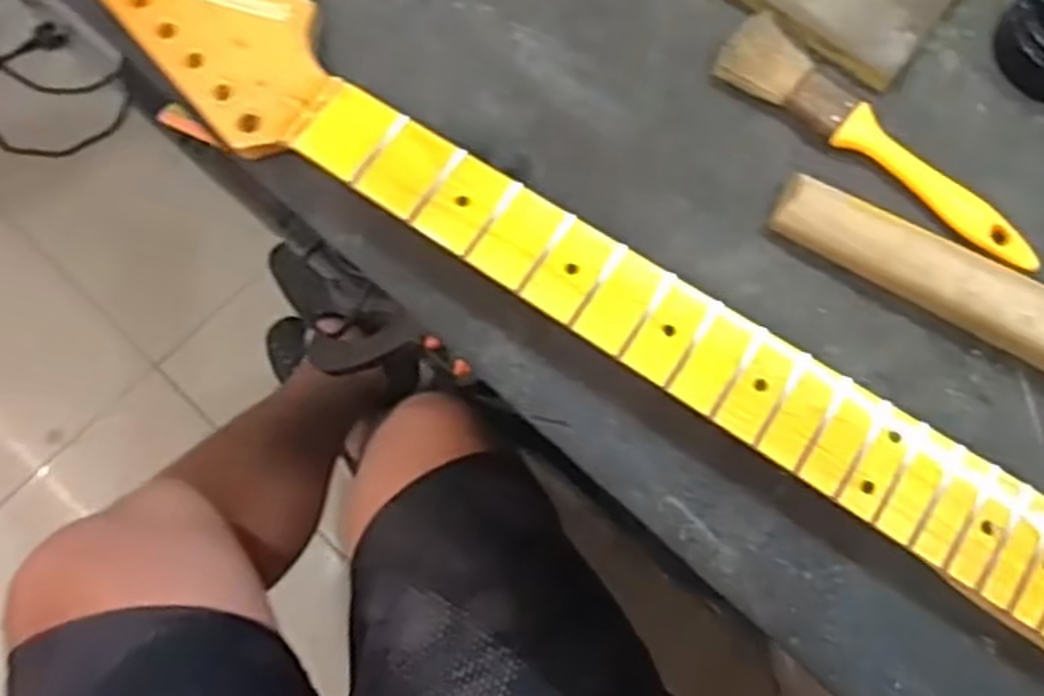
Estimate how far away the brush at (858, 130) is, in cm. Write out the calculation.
Opposite edges: (739, 24), (1032, 274)
Real span parallel to the image plane ≈ 20.0 cm
Apparent span = √((1032 − 739)² + (274 − 24)²) = 385 px
Focal length ≈ 910 px
Depth = focal length × real span ÷ apparent span = 910 × 20.0 ÷ 385 = 47.3 cm
